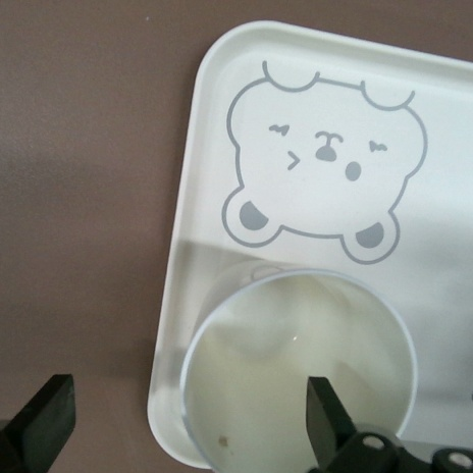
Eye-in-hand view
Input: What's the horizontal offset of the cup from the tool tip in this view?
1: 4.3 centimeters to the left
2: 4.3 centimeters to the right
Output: 2
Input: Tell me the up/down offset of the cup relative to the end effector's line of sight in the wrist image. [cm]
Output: 1.9 centimeters up
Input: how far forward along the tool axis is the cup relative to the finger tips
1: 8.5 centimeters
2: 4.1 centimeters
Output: 2
